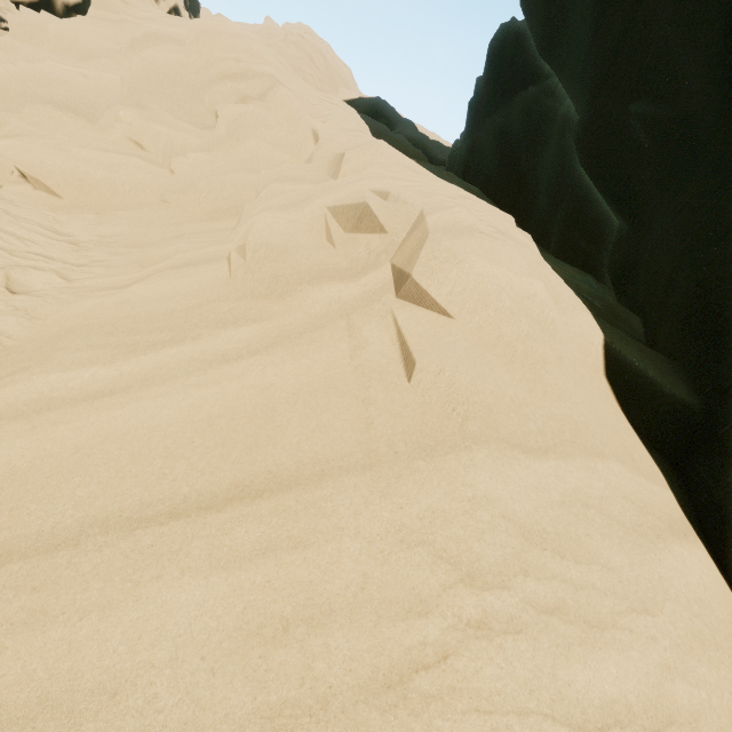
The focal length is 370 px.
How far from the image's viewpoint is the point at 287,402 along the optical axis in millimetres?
2363

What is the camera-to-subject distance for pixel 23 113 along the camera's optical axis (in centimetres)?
618

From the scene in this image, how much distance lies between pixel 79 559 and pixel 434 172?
9.58 m

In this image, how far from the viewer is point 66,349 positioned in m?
2.96

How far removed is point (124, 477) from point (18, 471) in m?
0.76

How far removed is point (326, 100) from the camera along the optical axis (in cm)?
796

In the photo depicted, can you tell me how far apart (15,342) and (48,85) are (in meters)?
6.14

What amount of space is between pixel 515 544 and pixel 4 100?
396 inches

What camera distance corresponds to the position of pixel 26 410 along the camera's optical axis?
254 centimetres

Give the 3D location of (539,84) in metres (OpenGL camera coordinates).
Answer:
(5.40, 8.79, -11.41)

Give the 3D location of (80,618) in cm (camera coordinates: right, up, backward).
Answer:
(-116, -103, -149)

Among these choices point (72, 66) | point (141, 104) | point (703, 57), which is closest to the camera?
point (703, 57)

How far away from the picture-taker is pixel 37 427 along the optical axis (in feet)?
8.00

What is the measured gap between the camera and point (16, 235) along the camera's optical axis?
4.59 m

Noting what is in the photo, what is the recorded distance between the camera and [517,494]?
6.08 ft

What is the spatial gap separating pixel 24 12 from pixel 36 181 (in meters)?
7.13

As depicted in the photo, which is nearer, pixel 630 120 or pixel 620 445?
pixel 620 445

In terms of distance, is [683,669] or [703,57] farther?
[703,57]

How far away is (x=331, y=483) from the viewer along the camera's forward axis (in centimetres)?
187

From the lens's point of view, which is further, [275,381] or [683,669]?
[275,381]

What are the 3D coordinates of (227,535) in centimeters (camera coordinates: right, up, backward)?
(-66, -81, -174)

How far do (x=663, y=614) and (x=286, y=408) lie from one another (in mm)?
2180

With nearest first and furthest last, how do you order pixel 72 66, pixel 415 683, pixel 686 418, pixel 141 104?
pixel 415 683 < pixel 686 418 < pixel 141 104 < pixel 72 66
